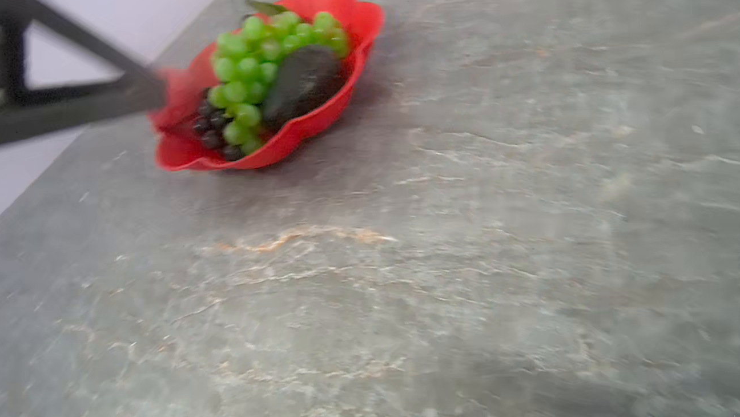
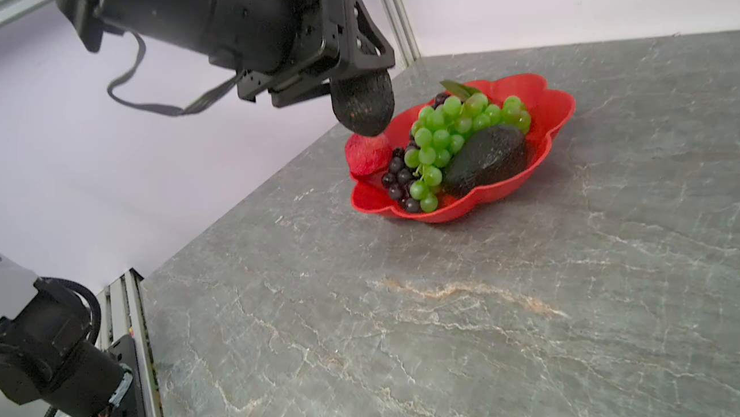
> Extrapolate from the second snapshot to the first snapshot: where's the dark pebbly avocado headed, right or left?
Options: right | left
left
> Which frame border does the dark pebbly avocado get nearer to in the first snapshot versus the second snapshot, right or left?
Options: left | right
left
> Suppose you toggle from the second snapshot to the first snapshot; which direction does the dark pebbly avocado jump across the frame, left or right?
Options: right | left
left
